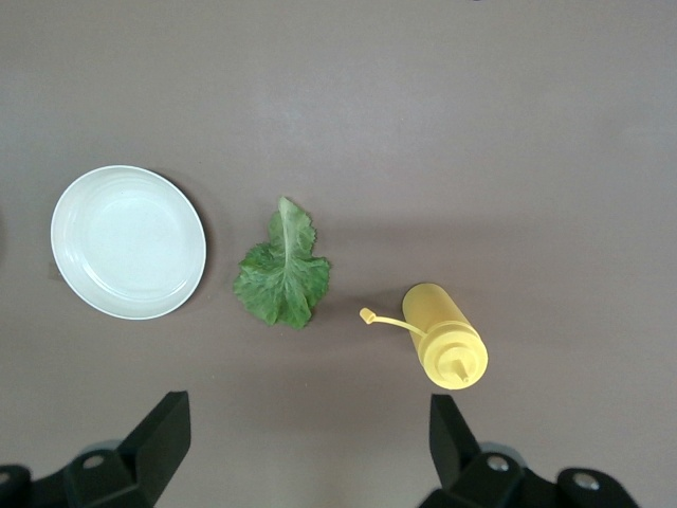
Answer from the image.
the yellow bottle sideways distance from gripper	right by 115 millimeters
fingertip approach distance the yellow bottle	213 millimeters
